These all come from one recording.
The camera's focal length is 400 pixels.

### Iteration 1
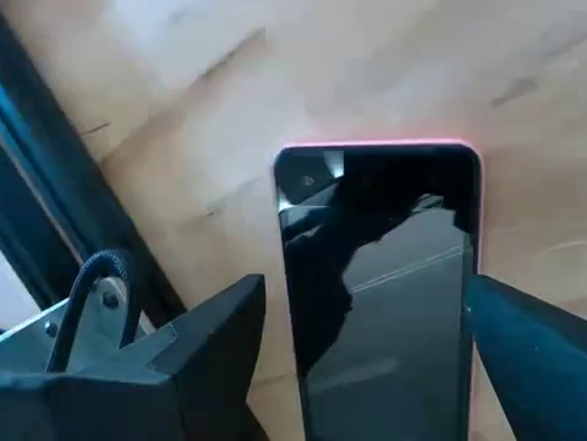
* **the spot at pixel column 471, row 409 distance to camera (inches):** 5.4
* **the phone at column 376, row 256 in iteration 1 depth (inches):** 5.2

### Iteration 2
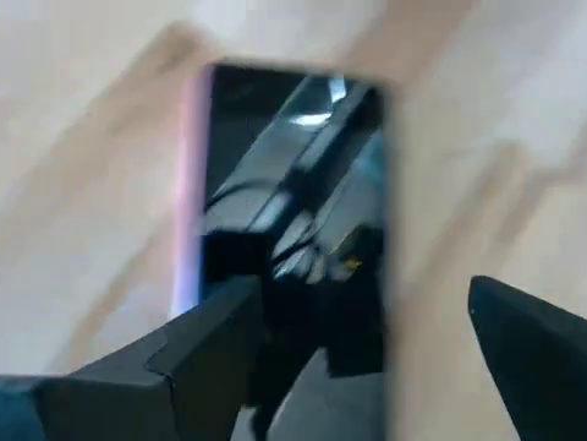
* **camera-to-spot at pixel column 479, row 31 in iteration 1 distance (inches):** 4.0
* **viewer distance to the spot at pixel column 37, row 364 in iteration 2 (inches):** 4.8

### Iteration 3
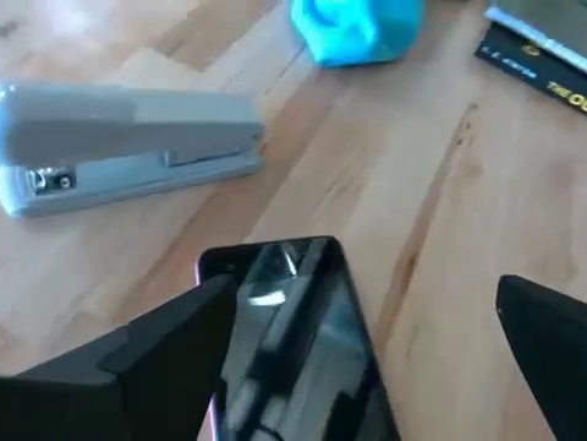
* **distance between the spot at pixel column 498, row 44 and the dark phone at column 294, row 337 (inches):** 12.1
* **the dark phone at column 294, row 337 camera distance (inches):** 7.0

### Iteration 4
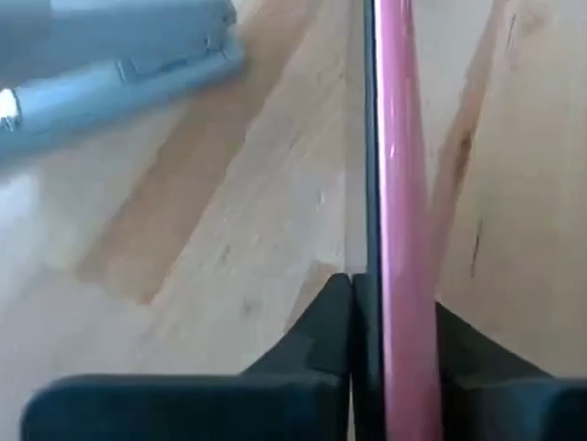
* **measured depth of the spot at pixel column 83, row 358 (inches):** 4.8
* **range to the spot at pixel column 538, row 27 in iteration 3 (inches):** 13.1
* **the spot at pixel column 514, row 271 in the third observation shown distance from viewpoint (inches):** 8.6
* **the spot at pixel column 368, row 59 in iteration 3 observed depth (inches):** 11.4
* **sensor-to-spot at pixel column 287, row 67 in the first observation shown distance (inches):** 5.0
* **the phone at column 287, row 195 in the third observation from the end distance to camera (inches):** 5.5
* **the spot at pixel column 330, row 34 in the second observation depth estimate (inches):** 6.1
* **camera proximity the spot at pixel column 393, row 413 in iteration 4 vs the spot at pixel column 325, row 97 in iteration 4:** spot at pixel column 393, row 413 in iteration 4
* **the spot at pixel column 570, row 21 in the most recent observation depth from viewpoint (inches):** 7.3
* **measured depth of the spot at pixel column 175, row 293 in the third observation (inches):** 7.2
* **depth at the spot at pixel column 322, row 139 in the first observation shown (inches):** 5.1
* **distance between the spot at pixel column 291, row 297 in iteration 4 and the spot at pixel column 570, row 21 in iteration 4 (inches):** 7.6
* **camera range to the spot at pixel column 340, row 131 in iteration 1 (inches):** 5.0
